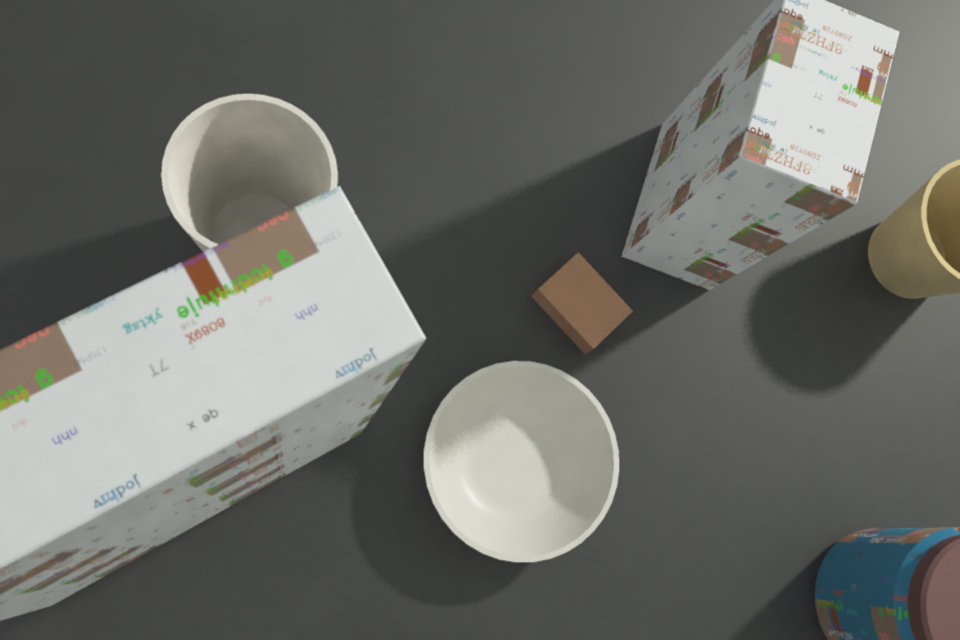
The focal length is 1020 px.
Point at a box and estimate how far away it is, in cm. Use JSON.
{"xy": [190, 395], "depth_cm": 28.6}
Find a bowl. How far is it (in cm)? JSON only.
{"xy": [521, 461], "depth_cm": 59.1}
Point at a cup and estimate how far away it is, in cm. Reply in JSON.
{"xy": [243, 166], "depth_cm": 55.9}
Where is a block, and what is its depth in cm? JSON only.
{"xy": [582, 303], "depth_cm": 60.3}
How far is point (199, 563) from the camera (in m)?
0.552
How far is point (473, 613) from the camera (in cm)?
57.3
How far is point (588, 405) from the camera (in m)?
0.581
